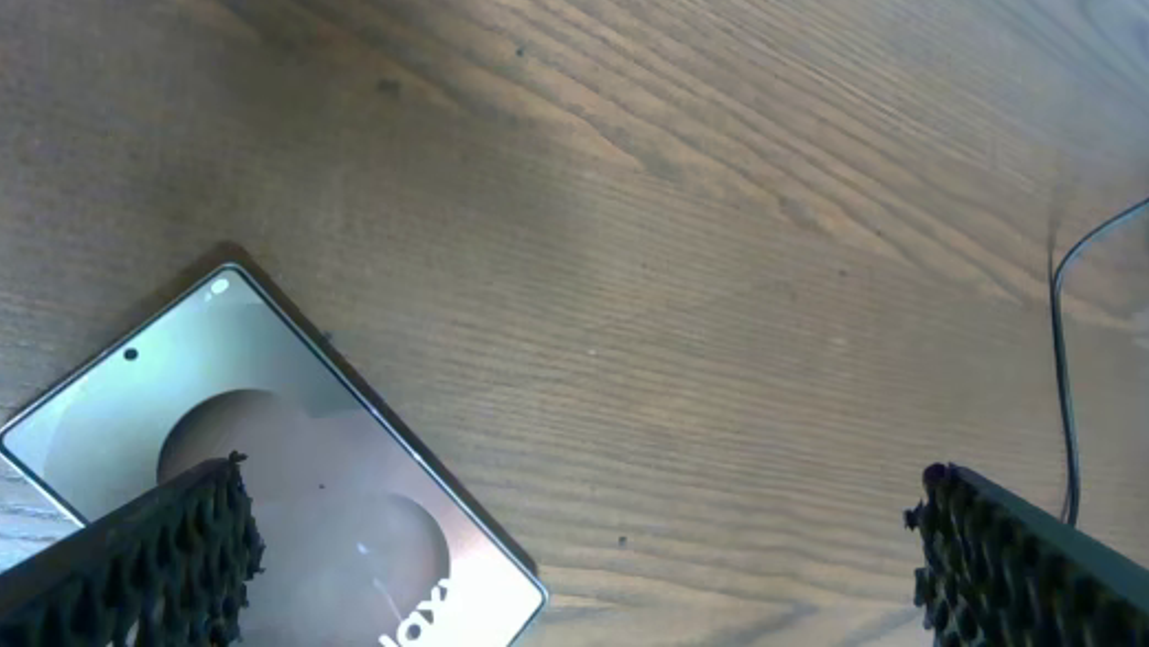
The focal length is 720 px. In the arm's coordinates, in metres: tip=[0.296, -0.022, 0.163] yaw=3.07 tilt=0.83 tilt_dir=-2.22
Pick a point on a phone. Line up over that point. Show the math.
Phone: at (395, 571)
Spot straight below the gripper: (340, 442)
Error right in the image ≈ 0.022 m
Error up in the image ≈ -0.044 m
Image right, in the arm's axes = (cos(yaw), sin(yaw)) = (cos(3.07), sin(3.07)) = (-0.997, 0.072)
Image up, in the arm's axes = (-sin(yaw), cos(yaw)) = (-0.072, -0.997)
Move = error right × image right + error up × image up = 0.022 × (-0.997, 0.072) + (-0.044) × (-0.072, -0.997) = (-0.019, 0.045) m
Goal = tip + move = (0.296, -0.022) + (-0.019, 0.045) = (0.277, 0.023) m
Distance to move = √((-0.019)² + 0.045²) = 0.049 m
Lined up already (within 0.02 m)? 0.049 ≥ 0.02, so no
